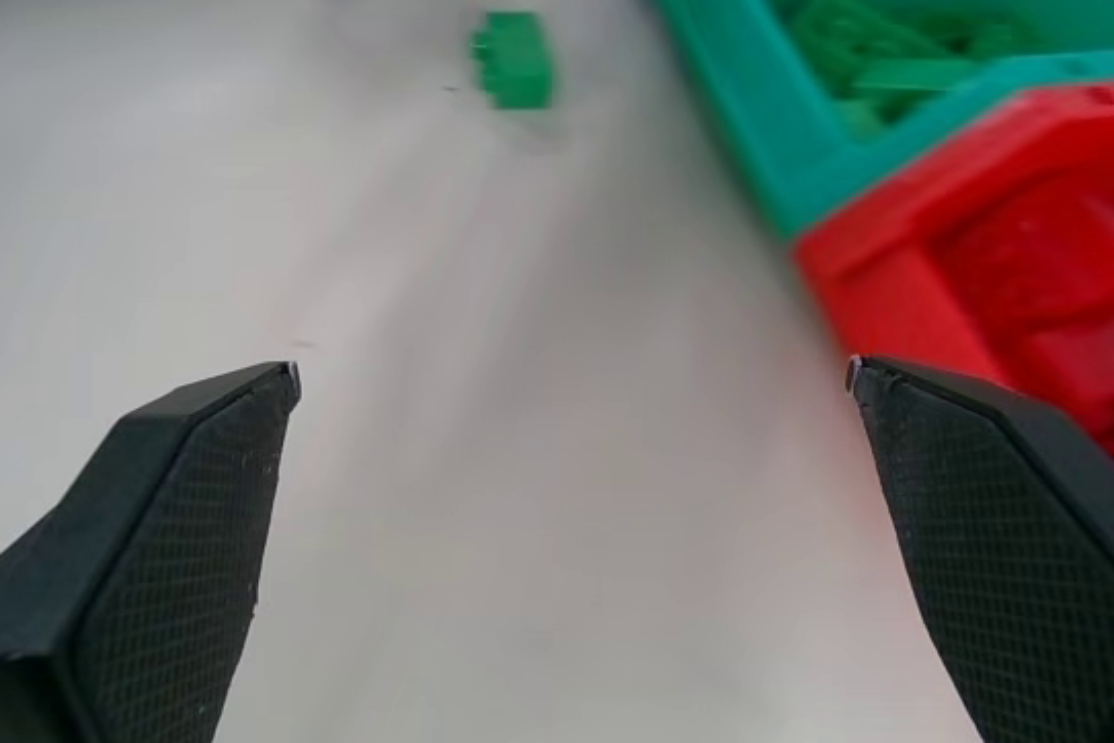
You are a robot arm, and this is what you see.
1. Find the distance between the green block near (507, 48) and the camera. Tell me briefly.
The green block near (507, 48) has a depth from the camera of 26.0 centimetres.
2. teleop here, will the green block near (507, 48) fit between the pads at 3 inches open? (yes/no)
Yes.
